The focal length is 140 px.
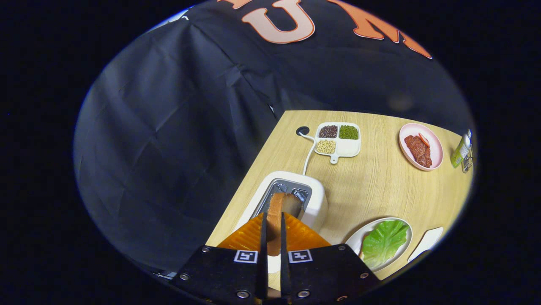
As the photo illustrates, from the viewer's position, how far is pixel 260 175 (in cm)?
50.1

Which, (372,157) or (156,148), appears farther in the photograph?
(156,148)

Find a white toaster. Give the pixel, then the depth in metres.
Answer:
(304, 203), 0.205 metres

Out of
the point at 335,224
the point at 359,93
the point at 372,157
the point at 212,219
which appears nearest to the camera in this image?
the point at 335,224

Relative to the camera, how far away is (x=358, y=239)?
8.90 inches

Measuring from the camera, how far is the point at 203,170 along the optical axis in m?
0.737

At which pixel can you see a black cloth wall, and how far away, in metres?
(169, 127), 0.537 metres

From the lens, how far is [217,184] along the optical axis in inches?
32.22

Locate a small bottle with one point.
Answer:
(461, 149)

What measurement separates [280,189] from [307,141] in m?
0.322

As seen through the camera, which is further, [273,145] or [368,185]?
[273,145]

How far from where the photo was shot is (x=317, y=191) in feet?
0.680

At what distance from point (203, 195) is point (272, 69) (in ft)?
3.094

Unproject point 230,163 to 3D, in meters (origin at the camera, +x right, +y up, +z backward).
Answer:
(-0.287, -0.043, -0.869)

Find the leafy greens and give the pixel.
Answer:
(383, 242)

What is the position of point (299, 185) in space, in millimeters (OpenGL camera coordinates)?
(43, -54, -228)

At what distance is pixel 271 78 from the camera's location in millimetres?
698

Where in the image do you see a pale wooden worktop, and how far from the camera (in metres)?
(372, 186), 0.308 metres

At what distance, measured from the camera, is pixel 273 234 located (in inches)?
4.63

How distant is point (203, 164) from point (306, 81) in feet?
2.523

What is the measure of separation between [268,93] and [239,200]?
0.727m

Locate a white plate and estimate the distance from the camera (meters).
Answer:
[357, 239], 0.226 meters

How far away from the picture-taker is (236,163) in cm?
90.6
